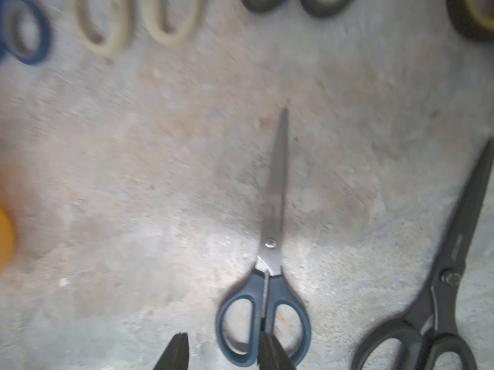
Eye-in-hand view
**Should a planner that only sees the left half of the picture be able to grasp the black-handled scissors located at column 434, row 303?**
No

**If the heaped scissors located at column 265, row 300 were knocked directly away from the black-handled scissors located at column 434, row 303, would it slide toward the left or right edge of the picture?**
Left

